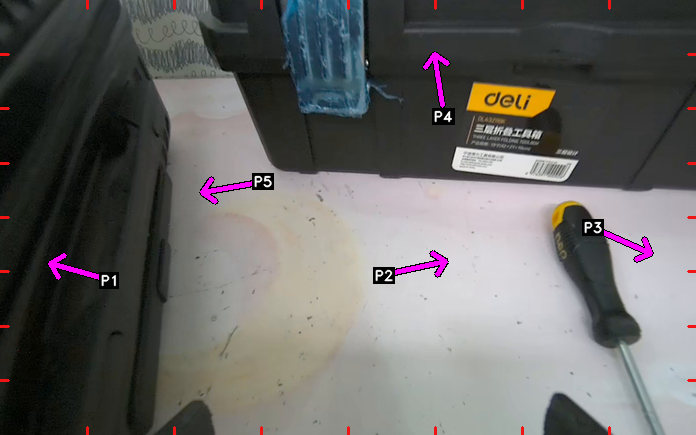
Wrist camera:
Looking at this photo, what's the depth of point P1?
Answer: 5.1 in
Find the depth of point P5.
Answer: 11.4 in
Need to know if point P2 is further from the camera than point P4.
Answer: Yes
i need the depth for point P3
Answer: 8.2 in
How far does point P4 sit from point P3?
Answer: 7.2 in
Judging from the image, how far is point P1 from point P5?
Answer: 6.5 in
